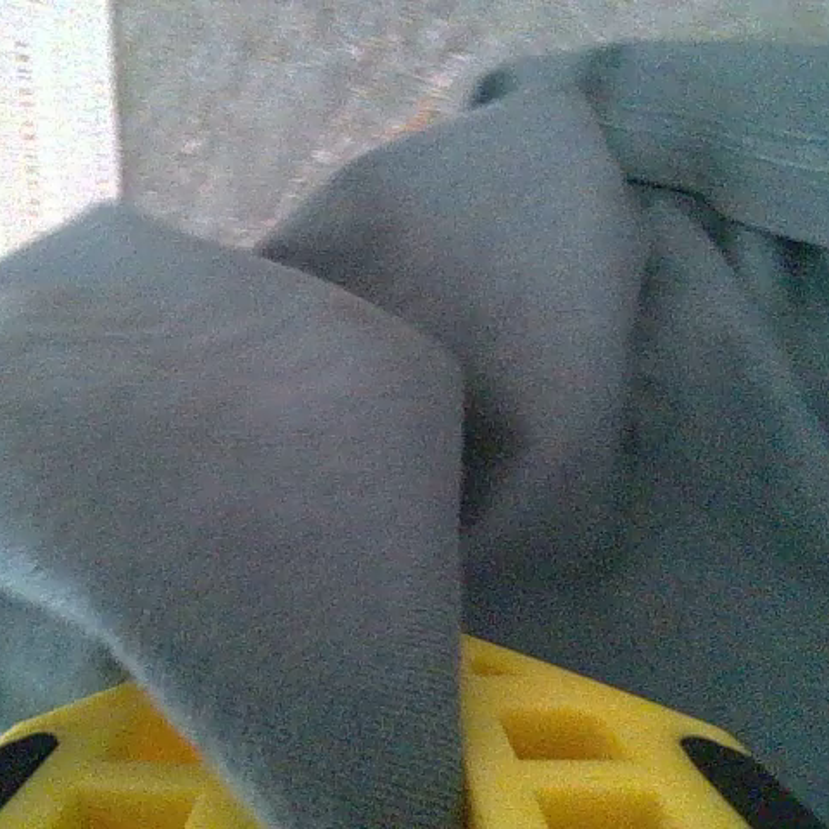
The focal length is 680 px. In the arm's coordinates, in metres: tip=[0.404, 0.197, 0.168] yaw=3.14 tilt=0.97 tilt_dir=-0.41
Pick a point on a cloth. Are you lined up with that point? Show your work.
Cloth: pixel (605, 303)
Where the gripper would land if it went straight down: (729, 526)
Offset right in the picture ≈ -0.027 m
Offset up in the picture ≈ 0.052 m
Picture right, in the arm's axes = (cos(yaw), sin(yaw)) = (cos(3.14), sin(3.14)) = (-1.000, 0.002)
Picture up, in the arm's axes = (-sin(yaw), cos(yaw)) = (-0.002, -1.000)
Move = offset right × picture right + offset up × picture up = -0.027 × (-1.000, 0.002) + 0.052 × (-0.002, -1.000) = (0.027, -0.052) m
New position = tip + move = (0.404, 0.197) + (0.027, -0.052) = (0.431, 0.145) m
Distance to move = √(0.027² + (-0.052)²) = 0.059 m
Lined up (within 0.02 m)? 0.059 ≥ 0.02, so no
